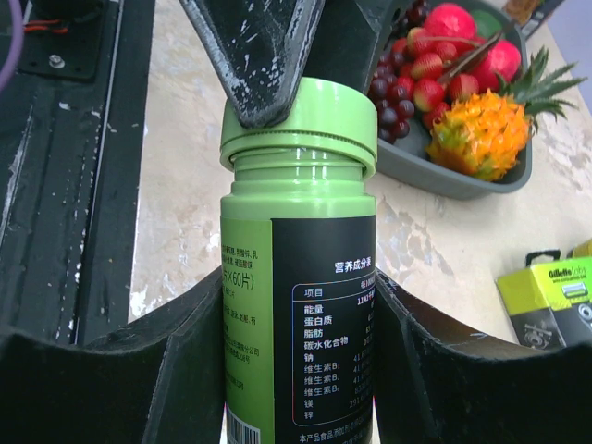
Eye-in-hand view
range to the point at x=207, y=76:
432 mm
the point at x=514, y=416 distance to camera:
49 mm
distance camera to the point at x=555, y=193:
514 mm
